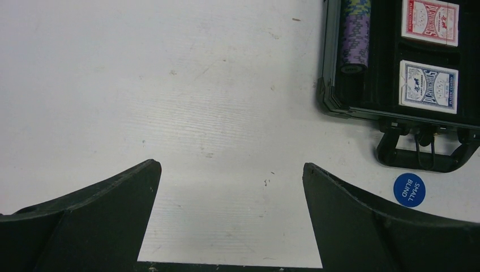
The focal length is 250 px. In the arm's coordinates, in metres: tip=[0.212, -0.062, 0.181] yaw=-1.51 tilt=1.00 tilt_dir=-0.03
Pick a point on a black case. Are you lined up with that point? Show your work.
Black case: at (357, 96)
Where the gripper would land if lowered vertically: (217, 166)
Offset right in the image ~ 0.189 m
Offset up in the image ~ 0.098 m
Image right, in the arm's axes = (cos(yaw), sin(yaw)) = (cos(-1.51), sin(-1.51)) = (0.061, -0.998)
Image up, in the arm's axes = (-sin(yaw), cos(yaw)) = (0.998, 0.061)
Move = offset right * image right + offset up * image up = 0.189 * (0.061, -0.998) + 0.098 * (0.998, 0.061) = (0.109, -0.183) m
Goal = tip + move = (0.212, -0.062) + (0.109, -0.183) = (0.321, -0.245) m
Distance to move = sqrt(0.109**2 + (-0.183)**2) = 0.213 m
Lined up (within 0.02 m)? 0.213 >= 0.02, so no
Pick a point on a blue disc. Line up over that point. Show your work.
Blue disc: at (408, 186)
Where the gripper would land if lowered vertically: (217, 166)
Offset right in the image ~ 0.279 m
Offset up in the image ~ -0.028 m
Image right, in the arm's axes = (cos(yaw), sin(yaw)) = (cos(-1.51), sin(-1.51)) = (0.061, -0.998)
Image up, in the arm's axes = (-sin(yaw), cos(yaw)) = (0.998, 0.061)
Move = offset right * image right + offset up * image up = 0.279 * (0.061, -0.998) + (-0.028) * (0.998, 0.061) = (-0.011, -0.280) m
Goal = tip + move = (0.212, -0.062) + (-0.011, -0.280) = (0.201, -0.342) m
Distance to move = sqrt((-0.011)**2 + (-0.280)**2) = 0.280 m
Lined up already (within 0.02 m)? 0.280 >= 0.02, so no
